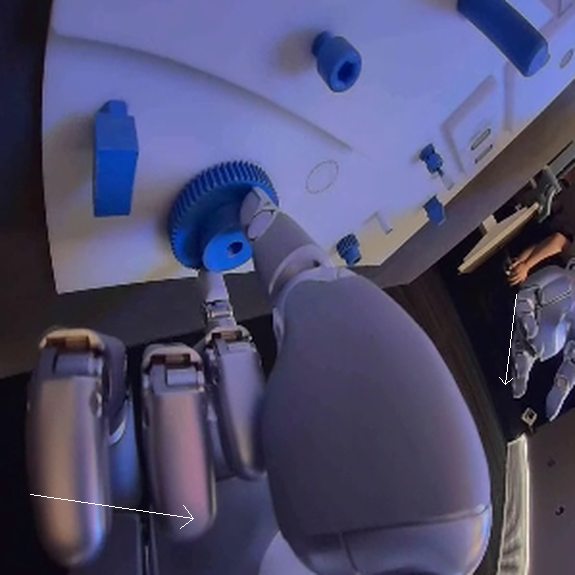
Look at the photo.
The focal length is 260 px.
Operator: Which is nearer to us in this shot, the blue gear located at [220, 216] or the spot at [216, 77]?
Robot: the spot at [216, 77]
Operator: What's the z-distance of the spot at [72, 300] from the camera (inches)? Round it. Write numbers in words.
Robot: five inches
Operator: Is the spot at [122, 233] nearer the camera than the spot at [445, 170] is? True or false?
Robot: true
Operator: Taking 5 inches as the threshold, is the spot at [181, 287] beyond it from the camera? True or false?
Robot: true
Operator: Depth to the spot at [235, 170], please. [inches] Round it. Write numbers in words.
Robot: five inches
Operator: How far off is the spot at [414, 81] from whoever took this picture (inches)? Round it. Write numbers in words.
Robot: five inches
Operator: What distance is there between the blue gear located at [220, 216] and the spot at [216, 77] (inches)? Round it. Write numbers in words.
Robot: two inches
